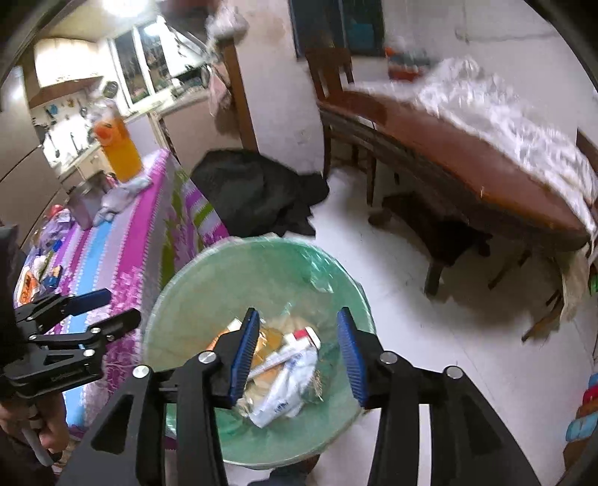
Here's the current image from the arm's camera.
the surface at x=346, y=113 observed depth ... 0.53 meters
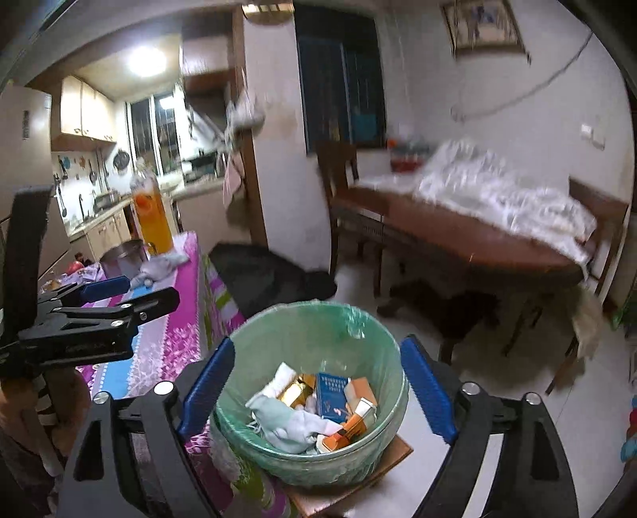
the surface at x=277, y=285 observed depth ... 1.44 meters
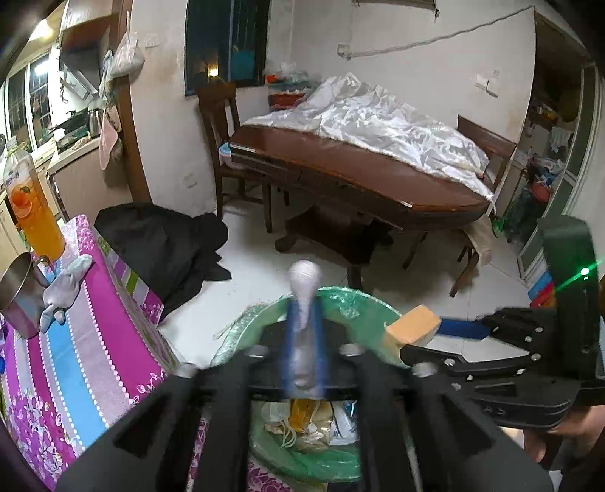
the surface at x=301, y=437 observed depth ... 0.27 meters
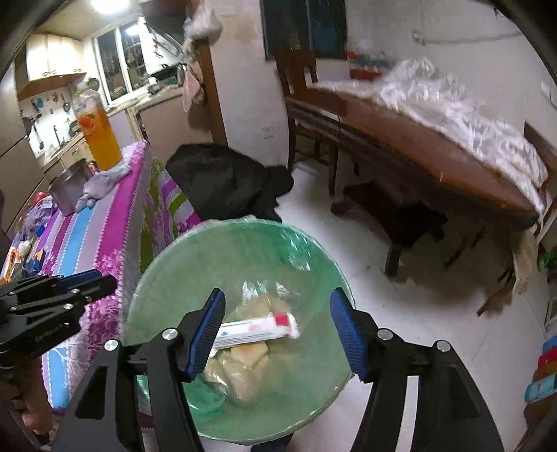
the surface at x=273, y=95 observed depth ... 1.26 meters
